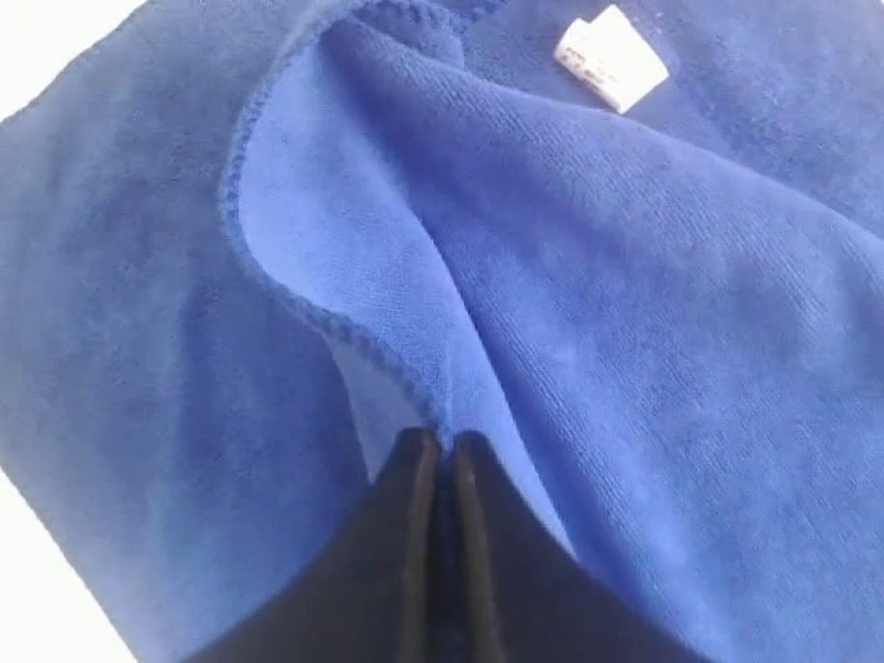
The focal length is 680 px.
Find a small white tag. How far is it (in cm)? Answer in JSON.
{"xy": [602, 51], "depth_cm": 19.7}
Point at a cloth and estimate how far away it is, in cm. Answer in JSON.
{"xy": [305, 228], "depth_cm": 19.0}
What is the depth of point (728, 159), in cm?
19.5
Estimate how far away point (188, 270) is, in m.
0.214
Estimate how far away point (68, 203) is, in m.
0.220
